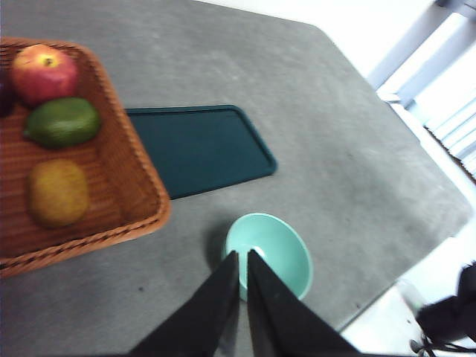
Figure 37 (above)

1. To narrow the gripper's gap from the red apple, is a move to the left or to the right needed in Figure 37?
left
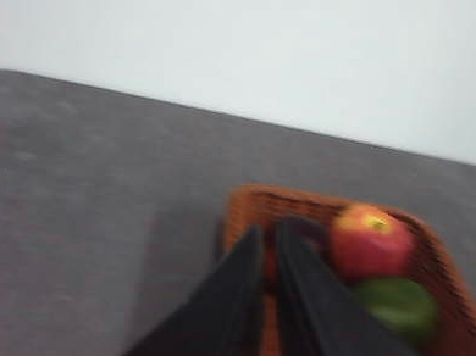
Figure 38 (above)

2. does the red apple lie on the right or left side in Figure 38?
right
